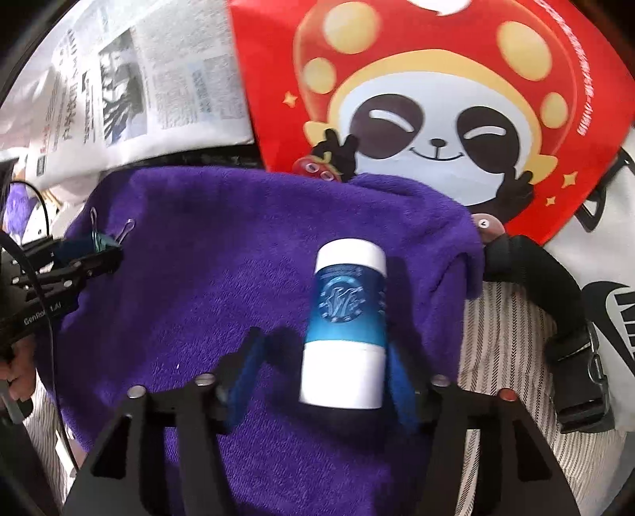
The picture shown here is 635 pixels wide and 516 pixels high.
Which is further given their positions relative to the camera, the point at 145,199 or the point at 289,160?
the point at 145,199

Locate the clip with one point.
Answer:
(101,240)

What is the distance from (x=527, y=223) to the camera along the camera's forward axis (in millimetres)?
119

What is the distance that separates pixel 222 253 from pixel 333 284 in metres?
0.09

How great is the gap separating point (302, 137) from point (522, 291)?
0.18 metres

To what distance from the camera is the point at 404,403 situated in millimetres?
75

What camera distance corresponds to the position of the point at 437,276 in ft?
0.37

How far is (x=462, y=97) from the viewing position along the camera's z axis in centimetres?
7.7

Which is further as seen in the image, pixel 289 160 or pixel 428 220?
pixel 289 160

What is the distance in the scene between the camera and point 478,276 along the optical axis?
4.41 inches

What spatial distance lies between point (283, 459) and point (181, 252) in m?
0.15

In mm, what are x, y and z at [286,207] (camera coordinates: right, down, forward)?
(-22, -39, 146)

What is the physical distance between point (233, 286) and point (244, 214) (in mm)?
50

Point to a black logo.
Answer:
(611,310)

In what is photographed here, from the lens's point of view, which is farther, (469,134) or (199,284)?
(199,284)

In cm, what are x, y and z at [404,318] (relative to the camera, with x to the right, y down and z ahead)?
(4.3, 2.5, 12.2)

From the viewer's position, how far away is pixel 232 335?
12.6cm

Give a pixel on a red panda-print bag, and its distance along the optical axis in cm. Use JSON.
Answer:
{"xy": [437, 99], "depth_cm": 8.4}

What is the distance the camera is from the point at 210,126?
13.8 centimetres

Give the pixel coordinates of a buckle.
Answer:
(584, 357)

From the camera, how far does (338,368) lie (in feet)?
0.28
